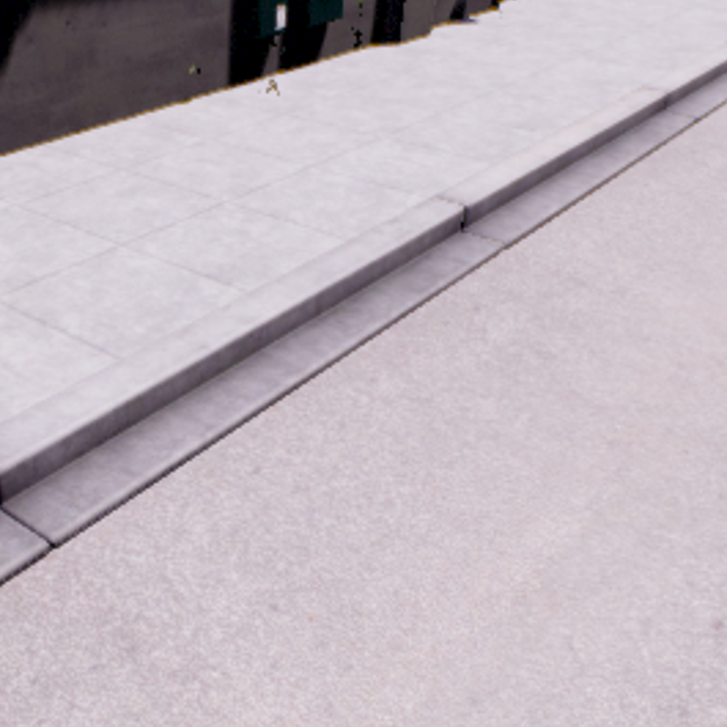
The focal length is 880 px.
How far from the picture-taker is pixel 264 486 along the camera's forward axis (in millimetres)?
4708

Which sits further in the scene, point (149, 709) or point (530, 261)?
point (530, 261)

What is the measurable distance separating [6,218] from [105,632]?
4.41 metres

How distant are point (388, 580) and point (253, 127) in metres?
6.52

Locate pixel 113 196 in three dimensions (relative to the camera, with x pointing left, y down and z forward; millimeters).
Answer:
(2174, -1441, 7519)

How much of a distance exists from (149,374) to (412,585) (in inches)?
76.8

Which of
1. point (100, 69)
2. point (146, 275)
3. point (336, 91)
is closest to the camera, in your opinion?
point (146, 275)

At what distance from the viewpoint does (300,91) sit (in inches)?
431

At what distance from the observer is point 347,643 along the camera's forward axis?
382cm

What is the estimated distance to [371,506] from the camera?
469 centimetres

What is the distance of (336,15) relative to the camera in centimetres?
1195

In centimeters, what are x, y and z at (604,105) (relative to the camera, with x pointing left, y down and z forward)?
(-256, -283, 1119)

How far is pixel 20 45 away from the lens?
26.3 feet

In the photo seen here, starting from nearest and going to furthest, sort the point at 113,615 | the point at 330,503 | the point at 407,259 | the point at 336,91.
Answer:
the point at 113,615 → the point at 330,503 → the point at 407,259 → the point at 336,91

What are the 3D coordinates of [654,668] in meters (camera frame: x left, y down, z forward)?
(-1.21, 1.32, 3.99)

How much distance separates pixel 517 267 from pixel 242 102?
4374 mm

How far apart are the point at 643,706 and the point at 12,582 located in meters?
2.78

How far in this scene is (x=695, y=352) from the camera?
663 cm

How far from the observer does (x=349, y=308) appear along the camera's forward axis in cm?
653

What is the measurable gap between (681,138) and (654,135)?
1.42 ft

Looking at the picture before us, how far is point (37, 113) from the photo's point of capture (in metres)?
8.41

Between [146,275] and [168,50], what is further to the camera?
[168,50]
